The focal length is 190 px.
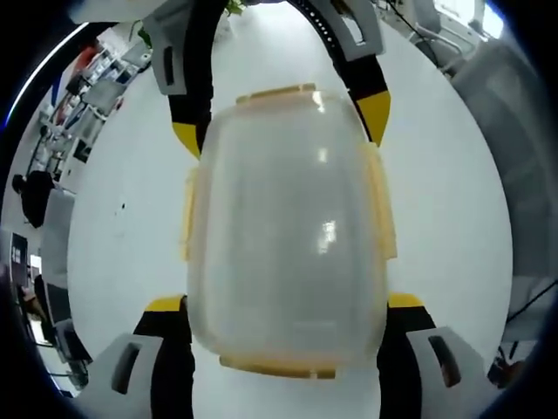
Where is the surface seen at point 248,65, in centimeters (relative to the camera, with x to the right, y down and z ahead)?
(-6.5, -26.4, 25.7)

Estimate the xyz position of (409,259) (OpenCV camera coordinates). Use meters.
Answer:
(0.107, 0.042, 0.128)

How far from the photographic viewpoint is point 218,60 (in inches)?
11.70

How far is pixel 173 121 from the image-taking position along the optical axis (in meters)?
0.11

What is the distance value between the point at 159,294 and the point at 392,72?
44.5 cm

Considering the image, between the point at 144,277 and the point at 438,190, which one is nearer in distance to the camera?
the point at 438,190

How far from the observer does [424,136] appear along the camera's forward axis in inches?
6.03

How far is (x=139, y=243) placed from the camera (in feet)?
0.64

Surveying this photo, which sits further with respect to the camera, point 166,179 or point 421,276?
point 166,179

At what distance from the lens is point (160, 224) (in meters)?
0.19

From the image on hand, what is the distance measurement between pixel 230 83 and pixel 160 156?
0.16 m

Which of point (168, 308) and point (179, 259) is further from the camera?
point (179, 259)

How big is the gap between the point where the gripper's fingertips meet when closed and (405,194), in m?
0.13

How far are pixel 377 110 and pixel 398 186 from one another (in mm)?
87

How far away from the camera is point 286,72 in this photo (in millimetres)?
225

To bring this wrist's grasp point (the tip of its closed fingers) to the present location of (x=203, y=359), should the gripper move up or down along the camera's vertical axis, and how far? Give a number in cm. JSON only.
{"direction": "down", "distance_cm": 10.9}

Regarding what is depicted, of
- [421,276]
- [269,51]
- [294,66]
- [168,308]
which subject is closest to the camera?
[168,308]

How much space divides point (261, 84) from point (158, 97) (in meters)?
0.32

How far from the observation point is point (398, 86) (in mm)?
178

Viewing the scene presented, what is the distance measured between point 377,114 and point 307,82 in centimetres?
16.9

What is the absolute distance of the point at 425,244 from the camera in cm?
12.7

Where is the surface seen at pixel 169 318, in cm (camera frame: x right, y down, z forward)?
(-5.3, 5.0, 6.4)

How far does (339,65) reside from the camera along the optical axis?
7.1cm

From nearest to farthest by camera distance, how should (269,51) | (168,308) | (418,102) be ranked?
(168,308), (418,102), (269,51)

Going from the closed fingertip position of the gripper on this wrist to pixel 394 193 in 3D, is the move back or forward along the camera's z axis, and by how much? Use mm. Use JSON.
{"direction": "forward", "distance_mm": 22}

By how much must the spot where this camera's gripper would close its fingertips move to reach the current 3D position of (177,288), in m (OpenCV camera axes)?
(-0.113, 0.035, 0.041)

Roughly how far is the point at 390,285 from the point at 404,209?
0.07 m
